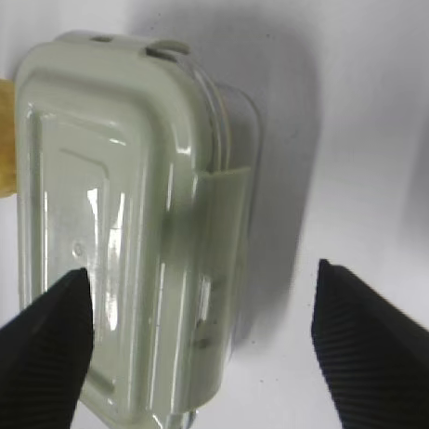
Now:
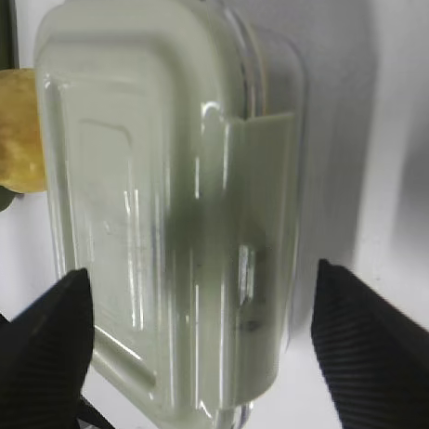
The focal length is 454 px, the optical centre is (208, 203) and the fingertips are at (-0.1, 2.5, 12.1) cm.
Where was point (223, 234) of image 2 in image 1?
[185, 265]
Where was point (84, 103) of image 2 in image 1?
[65, 135]
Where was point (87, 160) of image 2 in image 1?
[64, 185]
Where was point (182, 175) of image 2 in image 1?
[154, 213]
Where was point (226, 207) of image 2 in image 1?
[190, 243]
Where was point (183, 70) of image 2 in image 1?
[162, 125]
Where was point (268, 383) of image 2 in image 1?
[212, 393]
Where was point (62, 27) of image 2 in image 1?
[49, 64]
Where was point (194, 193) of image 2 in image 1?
[163, 229]
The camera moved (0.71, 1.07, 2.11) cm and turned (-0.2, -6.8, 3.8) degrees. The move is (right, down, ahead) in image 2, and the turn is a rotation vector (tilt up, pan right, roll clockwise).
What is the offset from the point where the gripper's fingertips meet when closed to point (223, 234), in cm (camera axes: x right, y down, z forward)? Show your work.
Match in image 1: (185, 265)
Lens distortion: small
With the camera's turn undone = (185, 265) rotated by (0.2, 6.8, -3.8) degrees = (243, 263)
Shift in y = 263 - 234 = 29 px
Pixels from centre = 263 - 203 = 60 px
Depth = (focal length * move down - pixels from centre * move ahead) / shift = (454 * 1.07 - 60 * 2.11) / 29 = (485.78 - 126.6) / 29 = 359.18 / 29 = 12.4 cm
Right of the camera = (x - centre x) * depth / focal length = (223 - 208) * 12.4 / 454 = 0.4 cm
Down from the camera = (y - centre y) * depth / focal length = (234 - 203) * 12.4 / 454 = 0.8 cm
Offset = (right, down, depth) - fingertips = (0.4, 0.8, 12.4) - (-0.1, 2.5, 12.1) = (0.5, -1.7, 0.3) cm
Between the fingers? maybe
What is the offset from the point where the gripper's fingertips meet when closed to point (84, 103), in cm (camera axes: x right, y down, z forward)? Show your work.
Match in image 1: (65, 135)
Lens distortion: small
With the camera's turn undone = (65, 135) rotated by (0.2, 6.8, -3.8) degrees = (118, 143)
Shift in y = 143 - 103 = 40 px
Pixels from centre = 143 - 203 = -60 px
Depth = (focal length * move down - pixels from centre * move ahead) / shift = (454 * 1.07 - (-60) * 2.11) / 40 = (485.78 - (-126.6)) / 40 = 612.38 / 40 = 15.3 cm
Right of the camera = (x - centre x) * depth / focal length = (84 - 208) * 15.3 / 454 = -4.2 cm
Down from the camera = (y - centre y) * depth / focal length = (103 - 203) * 15.3 / 454 = -3.4 cm
Offset = (right, down, depth) - fingertips = (-4.2, -3.4, 15.3) - (-0.1, 2.5, 12.1) = (-4.1, -5.9, 3.2) cm
Between the fingers? no
